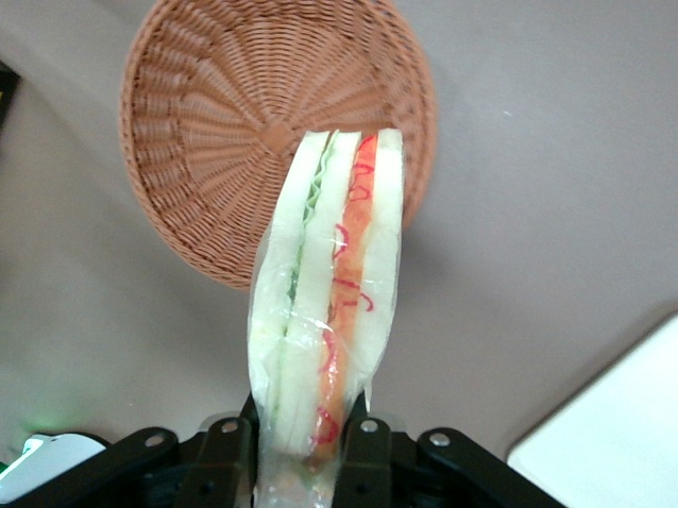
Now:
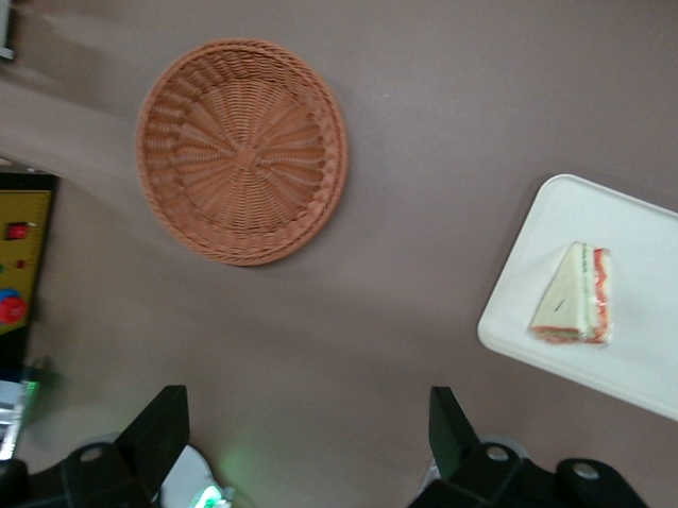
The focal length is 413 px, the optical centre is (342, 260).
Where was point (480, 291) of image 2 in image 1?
[530, 414]
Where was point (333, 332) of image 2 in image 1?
hidden
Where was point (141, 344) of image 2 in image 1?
[84, 323]
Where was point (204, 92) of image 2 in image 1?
[246, 23]
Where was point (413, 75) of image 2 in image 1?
[560, 98]
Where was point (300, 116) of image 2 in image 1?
[373, 103]
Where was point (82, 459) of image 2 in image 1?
on the gripper
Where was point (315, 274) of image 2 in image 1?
hidden
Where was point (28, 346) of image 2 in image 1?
out of view
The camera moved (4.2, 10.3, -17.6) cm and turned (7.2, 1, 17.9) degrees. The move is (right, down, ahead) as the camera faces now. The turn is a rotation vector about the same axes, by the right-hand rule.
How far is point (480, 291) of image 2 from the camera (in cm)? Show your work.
In image 1: (530, 414)
Lens distortion: small
Corrected for the turn = (530, 414) rotated by (-7.2, -1, -17.9) degrees = (578, 405)
Shift in y = 405 − 291 = 114 px
Pixels from centre = 405 − 260 = 145 px
Depth = (focal length × move down − pixels from centre × move ahead) / shift = (413 × 10.3 − 145 × (-17.6)) / 114 = (4253.9 − (-2552)) / 114 = 6805.9 / 114 = 59.7 cm
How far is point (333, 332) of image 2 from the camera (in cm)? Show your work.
In image 1: hidden, so can't triangulate
Estimated depth ≈ 63.0 cm
